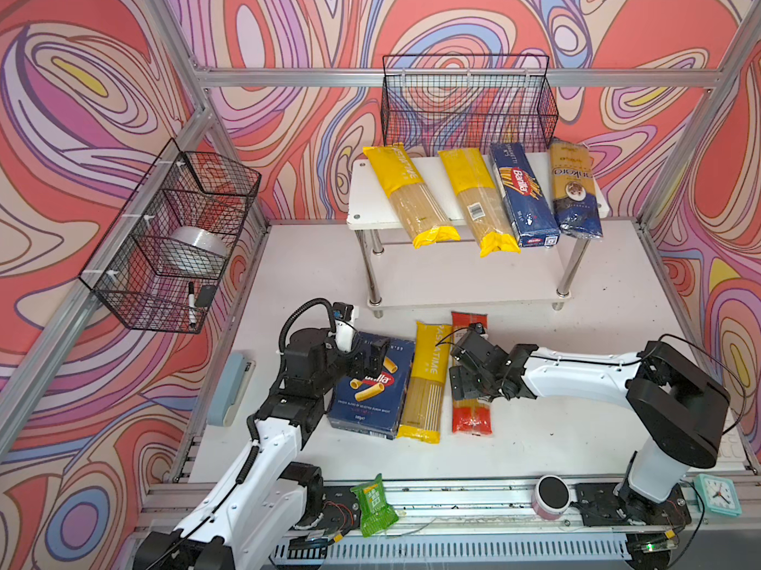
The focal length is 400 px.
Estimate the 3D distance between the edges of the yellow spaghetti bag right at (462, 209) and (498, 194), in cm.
8.0
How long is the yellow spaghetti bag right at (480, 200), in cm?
27.0
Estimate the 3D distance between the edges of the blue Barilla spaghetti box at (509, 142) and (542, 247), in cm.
26.4
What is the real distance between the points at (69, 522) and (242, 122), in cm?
84.7
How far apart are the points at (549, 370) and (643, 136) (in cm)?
79.4
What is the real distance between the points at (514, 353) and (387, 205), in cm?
36.4
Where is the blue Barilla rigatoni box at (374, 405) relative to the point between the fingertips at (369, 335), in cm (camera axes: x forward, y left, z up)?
-3.7, -1.7, -13.5
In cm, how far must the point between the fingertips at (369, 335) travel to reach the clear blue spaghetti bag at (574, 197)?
49.7
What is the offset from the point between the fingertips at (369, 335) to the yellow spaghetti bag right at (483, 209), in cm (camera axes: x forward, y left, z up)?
-12.1, -22.7, 25.0
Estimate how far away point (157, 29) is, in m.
0.808
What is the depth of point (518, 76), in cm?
90.3
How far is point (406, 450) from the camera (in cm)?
82.1
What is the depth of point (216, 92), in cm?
94.9
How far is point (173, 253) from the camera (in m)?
0.723
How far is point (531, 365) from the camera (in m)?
0.620
